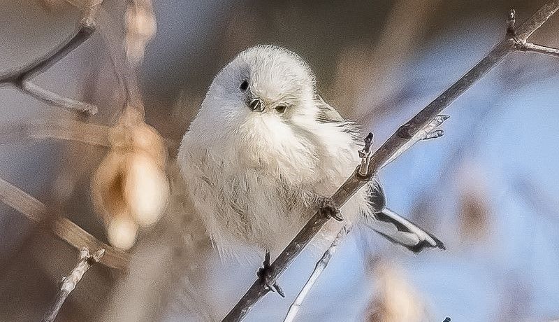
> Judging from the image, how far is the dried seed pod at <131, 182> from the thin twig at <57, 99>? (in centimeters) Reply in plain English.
Between the dried seed pod at <131, 182> and the thin twig at <57, 99>, the distance is 4.3 cm.
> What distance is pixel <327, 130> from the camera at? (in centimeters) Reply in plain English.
In this image, the depth of pixel <327, 130> is roughly 36.5 cm.
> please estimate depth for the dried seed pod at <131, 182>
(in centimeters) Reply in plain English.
The camera sees the dried seed pod at <131, 182> at a depth of 32.1 cm.
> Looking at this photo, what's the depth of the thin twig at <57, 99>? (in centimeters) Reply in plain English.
In this image, the depth of the thin twig at <57, 99> is roughly 28.7 cm.
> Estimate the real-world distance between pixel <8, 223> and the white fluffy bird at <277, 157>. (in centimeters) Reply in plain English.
distance from pixel <8, 223> to the white fluffy bird at <277, 157> is roughly 15.3 cm
